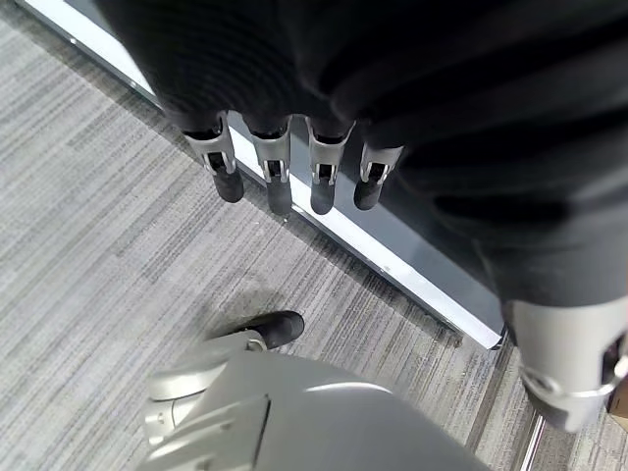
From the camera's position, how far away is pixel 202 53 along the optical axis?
0.07 meters

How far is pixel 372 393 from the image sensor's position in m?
0.15

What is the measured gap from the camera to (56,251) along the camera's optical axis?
483mm

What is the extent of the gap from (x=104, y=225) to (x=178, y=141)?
0.618 ft

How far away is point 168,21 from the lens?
0.198ft

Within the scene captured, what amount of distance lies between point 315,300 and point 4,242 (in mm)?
498

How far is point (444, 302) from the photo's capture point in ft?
1.52

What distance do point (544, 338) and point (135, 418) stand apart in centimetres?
58.5

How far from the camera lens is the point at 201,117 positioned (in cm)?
9.4

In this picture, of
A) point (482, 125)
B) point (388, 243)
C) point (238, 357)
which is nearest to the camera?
point (482, 125)

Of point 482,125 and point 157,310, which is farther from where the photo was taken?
point 157,310

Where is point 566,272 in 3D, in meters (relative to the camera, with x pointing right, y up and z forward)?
(0.050, -0.004, 0.063)

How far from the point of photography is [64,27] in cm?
47.5

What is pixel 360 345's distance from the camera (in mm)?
584

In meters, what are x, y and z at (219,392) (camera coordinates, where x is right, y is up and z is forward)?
(-0.059, -0.082, 0.180)

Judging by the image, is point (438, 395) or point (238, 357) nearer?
point (238, 357)

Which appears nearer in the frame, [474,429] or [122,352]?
[122,352]

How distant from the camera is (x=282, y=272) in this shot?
1.882ft

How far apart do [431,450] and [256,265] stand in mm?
477

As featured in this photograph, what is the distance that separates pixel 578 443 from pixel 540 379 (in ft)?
2.69

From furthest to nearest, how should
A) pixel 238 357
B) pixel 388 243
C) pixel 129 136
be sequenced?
1. pixel 129 136
2. pixel 388 243
3. pixel 238 357

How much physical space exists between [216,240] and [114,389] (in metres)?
0.28

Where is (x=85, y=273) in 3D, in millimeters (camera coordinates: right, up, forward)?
(-373, -32, 490)
